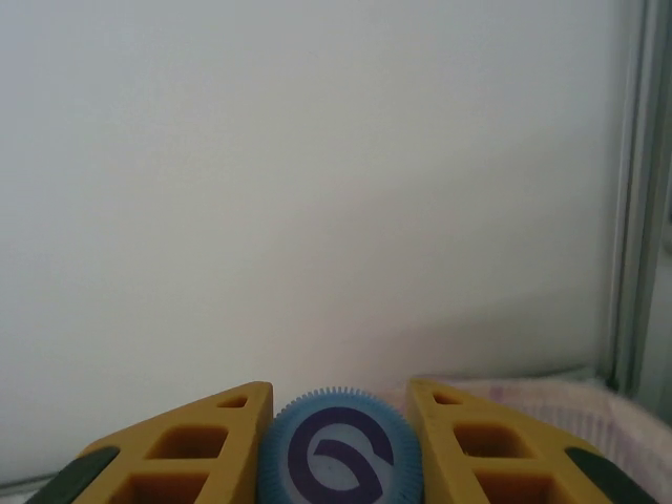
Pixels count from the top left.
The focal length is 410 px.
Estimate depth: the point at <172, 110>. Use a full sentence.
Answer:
Relative to the camera, the point at <172, 110> sits at a depth of 0.451 meters.
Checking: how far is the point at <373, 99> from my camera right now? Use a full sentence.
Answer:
The distance between the camera and the point at <373, 99> comes out to 0.449 meters.
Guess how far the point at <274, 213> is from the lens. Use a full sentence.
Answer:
The camera sees the point at <274, 213> at a depth of 0.518 meters.
